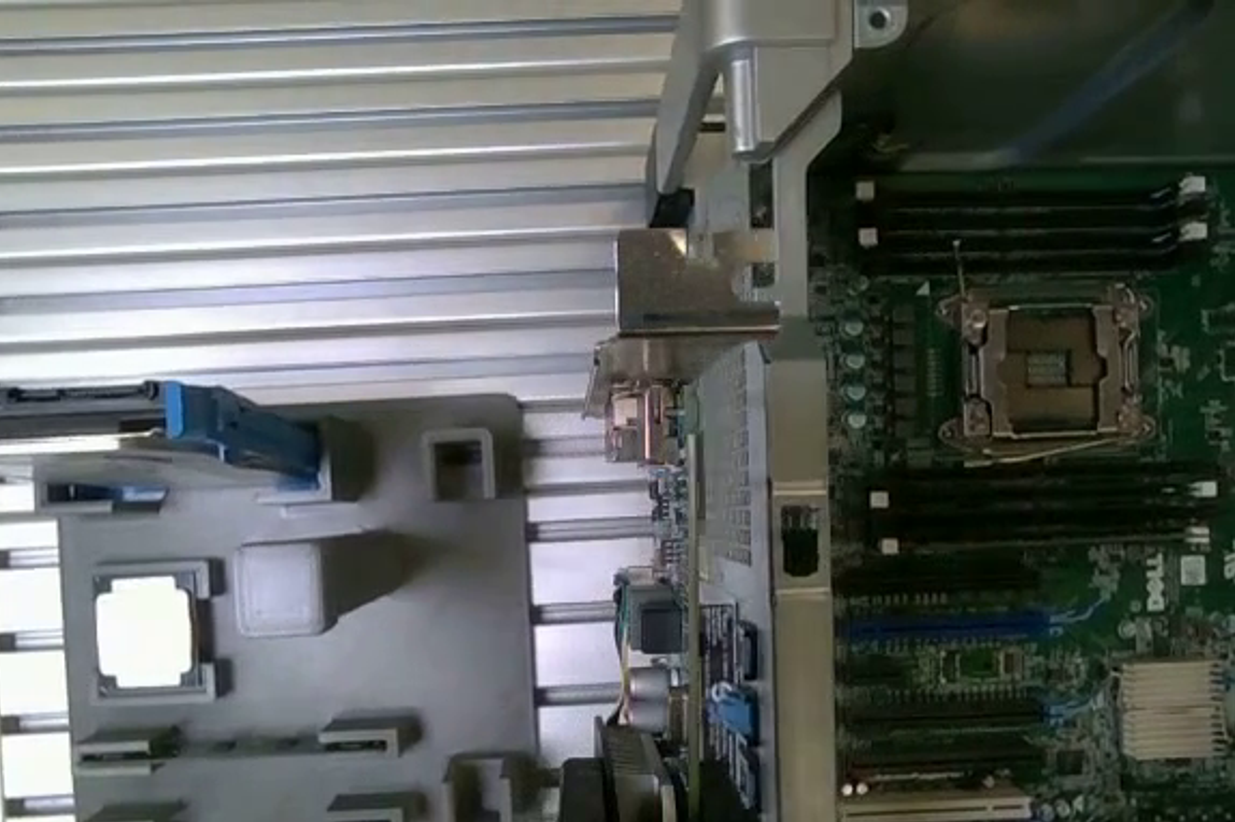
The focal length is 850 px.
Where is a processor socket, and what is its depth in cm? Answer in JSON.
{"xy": [1051, 364], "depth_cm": 38.3}
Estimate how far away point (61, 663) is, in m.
0.40
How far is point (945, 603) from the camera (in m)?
0.39
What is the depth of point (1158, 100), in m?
0.32
